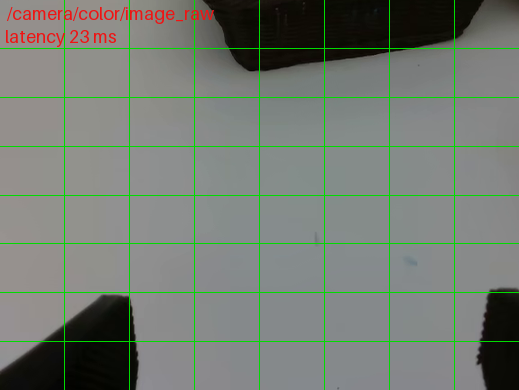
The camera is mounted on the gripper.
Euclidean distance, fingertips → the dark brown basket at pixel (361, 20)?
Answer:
approx. 38.3 centimeters
